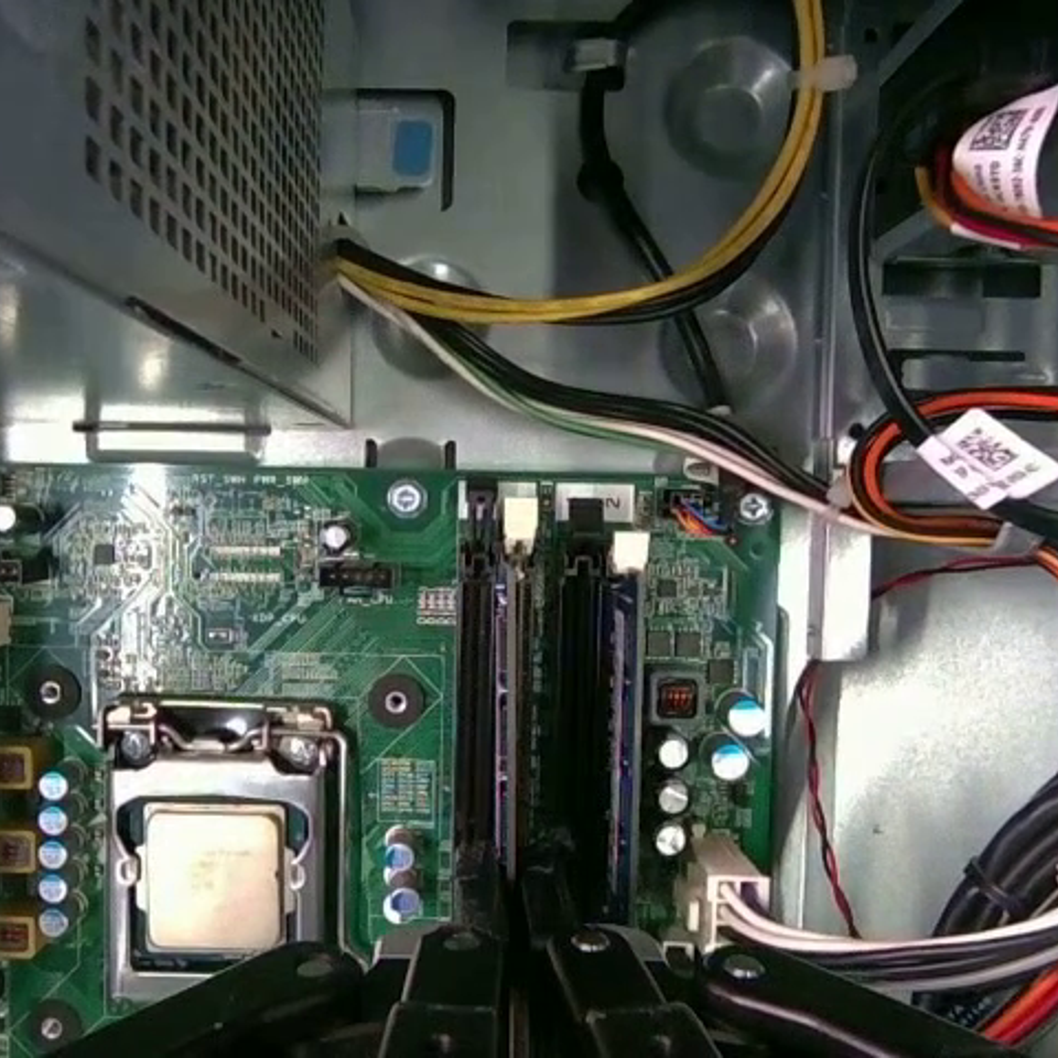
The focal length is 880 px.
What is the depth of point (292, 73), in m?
0.131
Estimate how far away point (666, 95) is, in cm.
19.0
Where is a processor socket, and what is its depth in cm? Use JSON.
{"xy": [217, 862], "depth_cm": 18.4}
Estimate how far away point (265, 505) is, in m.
0.187
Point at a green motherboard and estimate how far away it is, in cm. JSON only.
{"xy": [283, 598], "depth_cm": 18.7}
